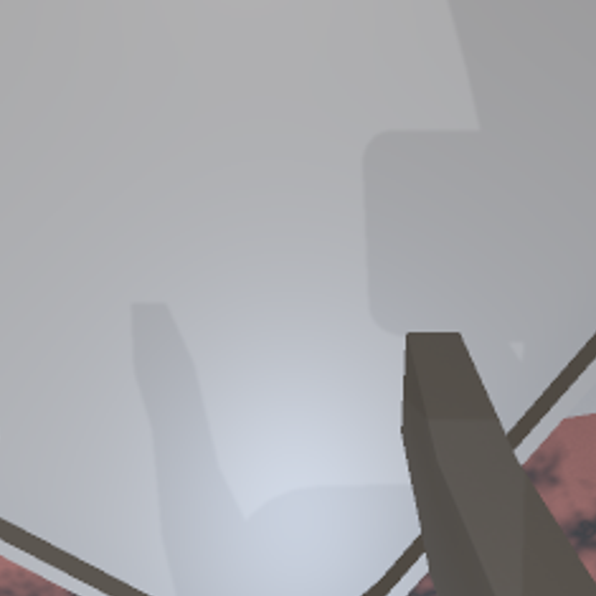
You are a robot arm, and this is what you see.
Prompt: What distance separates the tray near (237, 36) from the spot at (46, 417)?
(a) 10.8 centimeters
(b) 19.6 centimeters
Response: (a)

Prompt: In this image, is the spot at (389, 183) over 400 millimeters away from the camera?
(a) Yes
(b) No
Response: (b)

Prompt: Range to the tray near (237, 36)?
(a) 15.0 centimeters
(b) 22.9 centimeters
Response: (b)

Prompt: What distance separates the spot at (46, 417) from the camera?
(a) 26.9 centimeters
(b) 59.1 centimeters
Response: (a)

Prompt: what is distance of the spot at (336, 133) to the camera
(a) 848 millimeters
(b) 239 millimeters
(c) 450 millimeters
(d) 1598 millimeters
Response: (b)

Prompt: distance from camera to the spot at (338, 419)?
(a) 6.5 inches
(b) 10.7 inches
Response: (b)

